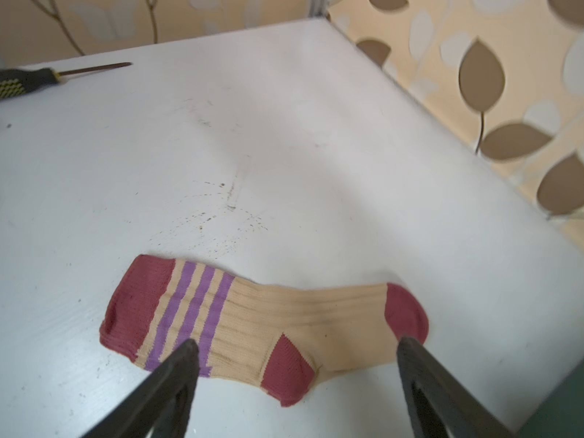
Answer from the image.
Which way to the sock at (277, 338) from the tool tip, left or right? left
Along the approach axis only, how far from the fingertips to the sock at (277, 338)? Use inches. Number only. 4.1
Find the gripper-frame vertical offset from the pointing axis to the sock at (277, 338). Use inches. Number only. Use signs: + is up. -5.0
